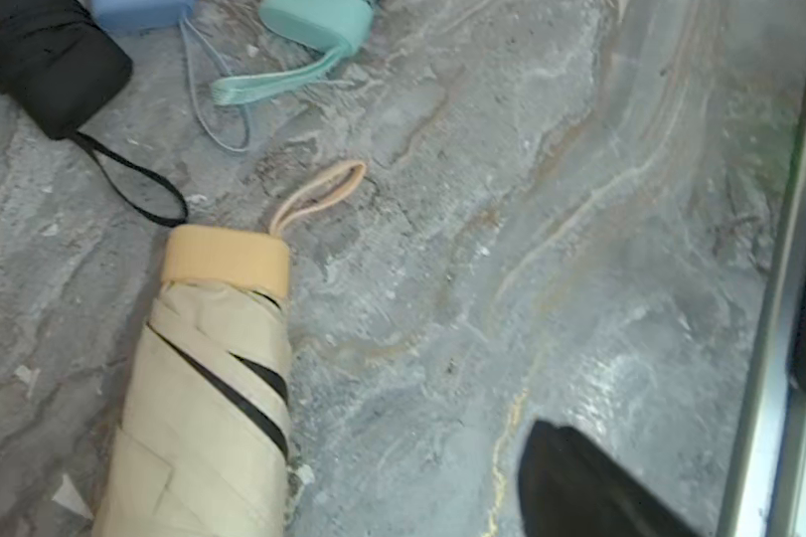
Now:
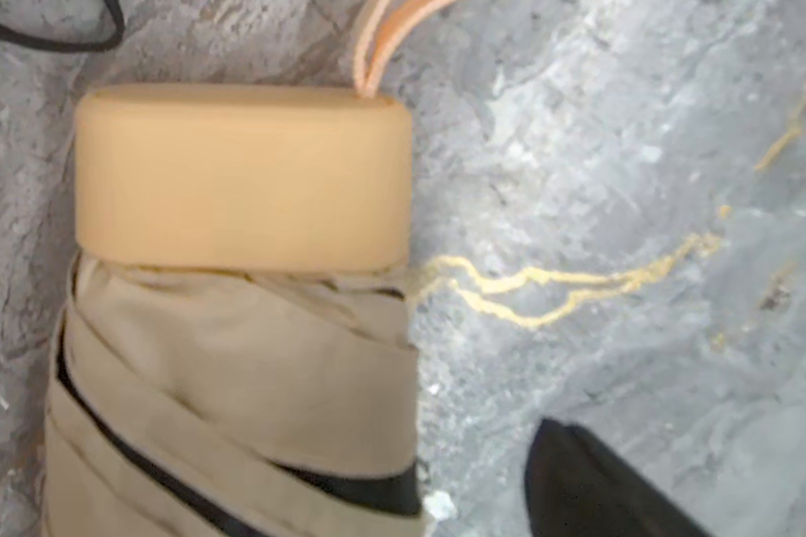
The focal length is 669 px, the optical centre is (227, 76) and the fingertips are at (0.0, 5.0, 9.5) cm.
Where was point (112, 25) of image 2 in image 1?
[184, 217]
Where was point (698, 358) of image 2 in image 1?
[422, 396]
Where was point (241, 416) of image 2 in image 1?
[216, 334]
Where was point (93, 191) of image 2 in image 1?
[175, 253]
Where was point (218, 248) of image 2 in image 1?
[220, 273]
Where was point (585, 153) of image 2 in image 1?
[364, 291]
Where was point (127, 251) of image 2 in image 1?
[184, 272]
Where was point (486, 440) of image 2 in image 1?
[328, 434]
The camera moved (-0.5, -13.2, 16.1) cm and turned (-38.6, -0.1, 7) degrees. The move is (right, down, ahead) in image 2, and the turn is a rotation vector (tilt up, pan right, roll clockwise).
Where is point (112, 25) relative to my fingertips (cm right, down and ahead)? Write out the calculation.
Same point in image 1: (184, 217)
Lens distortion: small, but non-square pixels can throw off triangulation
Estimated depth ≈ 11.8 cm
Right of the camera = (x − centre x) × depth / focal length = (112 − 227) × 11.8 / 669 = -2.0 cm
Down from the camera = (y − centre y) × depth / focal length = (25 − 76) × 11.8 / 669 = -0.9 cm
From the fingertips = (right, down, depth) − fingertips = (-2.0, -0.9, 11.8) − (0.0, 5.0, 9.5) = (-2.0, -5.9, 2.3) cm
Between the fingers? no
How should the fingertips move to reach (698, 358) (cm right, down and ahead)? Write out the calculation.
Same point in image 1: (422, 396)
Lens distortion: small
Without the rotation = (422, 396) rotated by (38.6, 0.1, -7) degrees = (419, -102)
Parallax in y = -102 − 358 = -460 px
Pixels from centre = -102 − 76 = -178 px
Depth = (focal length × move down − pixels from centre × move ahead) / parallax = (669 × (-13.2) − (-178) × 16.1) / (-460) = (-8830.8 − (-2865.8)) / (-460) = -5965 / (-460) = 13.0 cm
Right of the camera ≈ 9.2 cm
Down from the camera ≈ 5.1 cm
From the fingertips = (right, down, depth) − fingertips = (9.2, 5.1, 13.0) − (0.0, 5.0, 9.5) = (9.2, 0.1, 3.5) cm
Between the fingers? no
